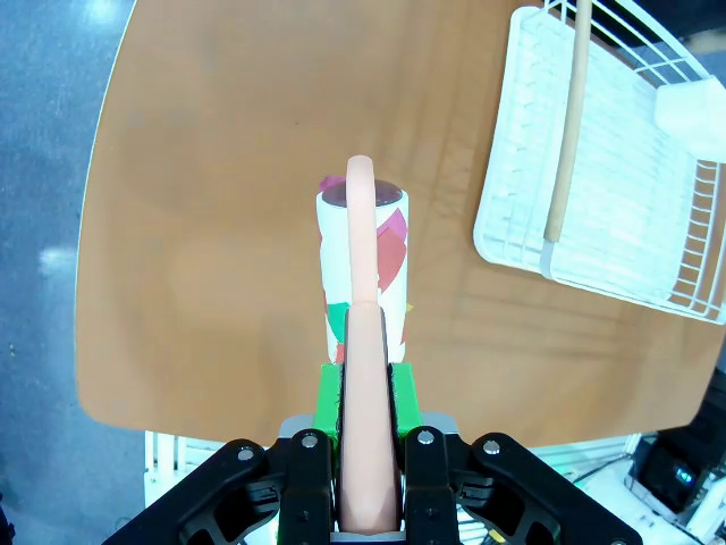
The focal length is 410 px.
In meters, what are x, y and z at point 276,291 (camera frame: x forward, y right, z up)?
(0.397, -0.083, -0.012)

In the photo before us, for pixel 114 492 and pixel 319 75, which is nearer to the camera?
pixel 319 75

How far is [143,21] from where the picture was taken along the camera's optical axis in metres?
0.300

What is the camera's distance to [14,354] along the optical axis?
1.081 m

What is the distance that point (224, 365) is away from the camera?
0.398m

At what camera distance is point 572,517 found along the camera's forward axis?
0.073 meters

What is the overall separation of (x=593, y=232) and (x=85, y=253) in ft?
1.966

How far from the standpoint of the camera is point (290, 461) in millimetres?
94

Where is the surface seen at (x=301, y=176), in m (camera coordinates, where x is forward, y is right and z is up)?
(0.378, -0.057, 0.097)

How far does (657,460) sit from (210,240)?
2893 mm

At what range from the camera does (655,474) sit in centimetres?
200.1

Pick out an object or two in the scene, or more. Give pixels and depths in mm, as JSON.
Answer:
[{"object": "table", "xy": [217, 170], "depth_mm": 356}, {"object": "rack", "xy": [613, 193], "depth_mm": 488}, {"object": "lint roller", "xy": [363, 256], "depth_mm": 165}]

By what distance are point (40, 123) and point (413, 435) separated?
145.9 centimetres

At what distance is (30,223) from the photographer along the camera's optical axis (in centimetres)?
102.6

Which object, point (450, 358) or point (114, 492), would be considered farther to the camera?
point (114, 492)

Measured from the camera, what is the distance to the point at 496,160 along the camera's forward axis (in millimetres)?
424

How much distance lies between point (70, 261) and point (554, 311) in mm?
1334

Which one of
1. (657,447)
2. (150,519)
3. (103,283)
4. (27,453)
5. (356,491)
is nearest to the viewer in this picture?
(150,519)
